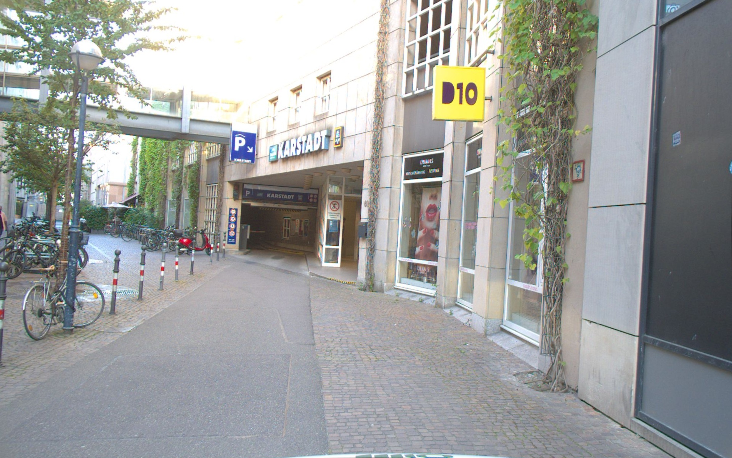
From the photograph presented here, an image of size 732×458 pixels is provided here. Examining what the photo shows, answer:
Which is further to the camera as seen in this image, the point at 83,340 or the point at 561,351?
the point at 83,340

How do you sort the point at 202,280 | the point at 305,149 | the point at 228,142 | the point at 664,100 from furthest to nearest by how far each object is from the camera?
the point at 228,142 > the point at 305,149 > the point at 202,280 > the point at 664,100

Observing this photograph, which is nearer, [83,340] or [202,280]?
[83,340]

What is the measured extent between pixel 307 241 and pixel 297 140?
12.9 meters

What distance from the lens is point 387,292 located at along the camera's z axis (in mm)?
15096

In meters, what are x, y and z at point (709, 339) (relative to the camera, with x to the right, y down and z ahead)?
(2.25, 0.73, 4.11)

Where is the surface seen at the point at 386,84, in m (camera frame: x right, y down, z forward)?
(0.36, -3.40, 15.65)

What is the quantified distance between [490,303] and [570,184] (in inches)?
135

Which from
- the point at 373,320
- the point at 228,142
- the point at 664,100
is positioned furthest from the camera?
the point at 228,142

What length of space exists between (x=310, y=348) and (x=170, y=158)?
3774 centimetres

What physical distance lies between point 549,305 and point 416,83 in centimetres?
901

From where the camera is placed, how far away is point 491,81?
9.91 m

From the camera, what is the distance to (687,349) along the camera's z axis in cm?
433

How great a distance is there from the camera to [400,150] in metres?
15.3

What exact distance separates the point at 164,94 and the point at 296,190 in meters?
7.37

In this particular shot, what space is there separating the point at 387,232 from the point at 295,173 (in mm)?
7848

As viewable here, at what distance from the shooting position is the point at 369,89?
16450mm

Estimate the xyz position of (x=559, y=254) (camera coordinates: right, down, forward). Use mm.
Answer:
(2003, 300, 6586)

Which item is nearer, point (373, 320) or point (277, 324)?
point (277, 324)

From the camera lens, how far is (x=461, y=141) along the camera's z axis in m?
12.5

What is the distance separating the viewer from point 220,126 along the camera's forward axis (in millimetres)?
25844

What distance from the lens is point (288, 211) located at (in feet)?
99.2

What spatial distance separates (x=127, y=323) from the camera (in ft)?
32.3
